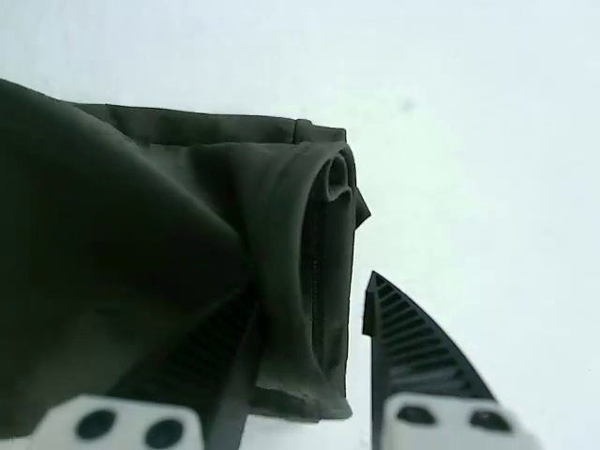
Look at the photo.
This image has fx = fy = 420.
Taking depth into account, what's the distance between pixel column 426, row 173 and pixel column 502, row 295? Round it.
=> about 8 cm
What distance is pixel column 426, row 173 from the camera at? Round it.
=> about 24 cm
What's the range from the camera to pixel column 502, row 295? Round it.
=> about 24 cm
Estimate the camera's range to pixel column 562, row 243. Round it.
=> about 26 cm
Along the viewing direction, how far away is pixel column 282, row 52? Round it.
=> about 23 cm
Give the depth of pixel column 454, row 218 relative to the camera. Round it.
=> about 24 cm
